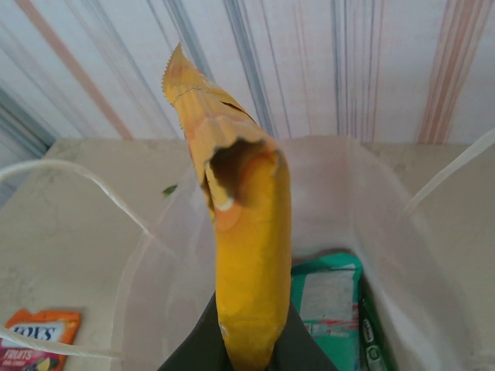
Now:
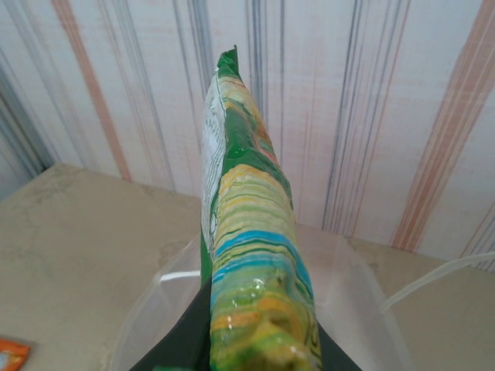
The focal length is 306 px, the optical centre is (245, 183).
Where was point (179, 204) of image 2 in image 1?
[185, 151]
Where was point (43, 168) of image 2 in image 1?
[46, 147]
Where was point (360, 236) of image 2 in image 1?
[381, 139]
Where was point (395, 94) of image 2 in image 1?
out of view
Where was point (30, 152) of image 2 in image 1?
[28, 135]
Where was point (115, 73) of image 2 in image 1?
[73, 22]
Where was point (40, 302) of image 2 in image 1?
[78, 272]
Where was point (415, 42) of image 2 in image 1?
out of view
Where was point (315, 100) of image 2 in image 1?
out of view
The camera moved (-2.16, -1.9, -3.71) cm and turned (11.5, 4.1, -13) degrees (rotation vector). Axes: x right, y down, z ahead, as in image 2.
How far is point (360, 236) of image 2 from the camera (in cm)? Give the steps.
In image 1: (381, 139)
Lens distortion: small
Without the rotation = (381, 139) rotated by (-11.5, -4.1, 13) degrees = (355, 229)
Shift in y = 229 − 236 = -7 px, too small to triangulate
Depth by eye ≈ 56.1 cm
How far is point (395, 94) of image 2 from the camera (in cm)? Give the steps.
In image 1: out of view, so can't triangulate
Depth by eye ≈ 39.0 cm
